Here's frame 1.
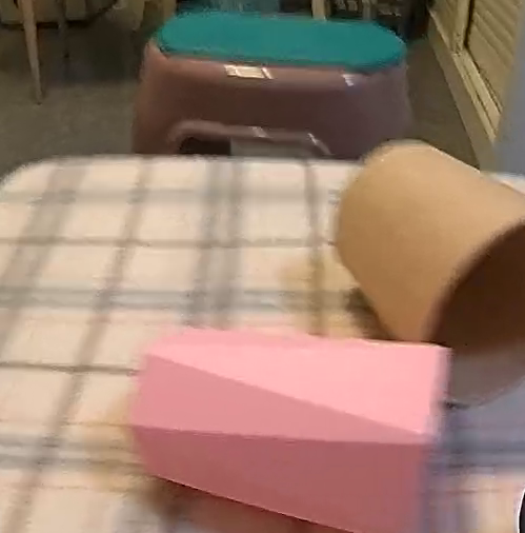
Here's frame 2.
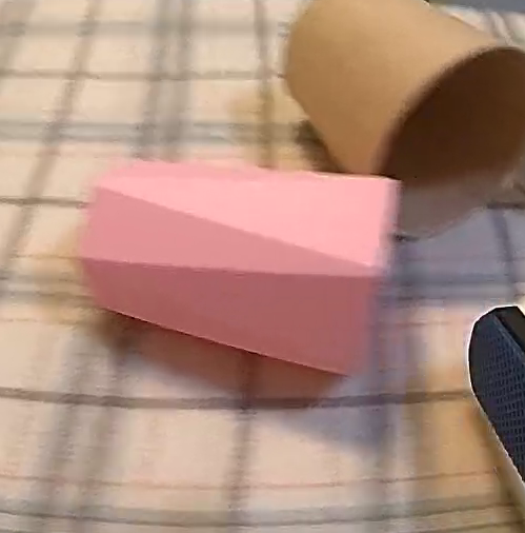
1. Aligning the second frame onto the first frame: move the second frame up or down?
down
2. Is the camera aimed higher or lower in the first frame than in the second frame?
higher
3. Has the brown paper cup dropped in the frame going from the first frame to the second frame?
no
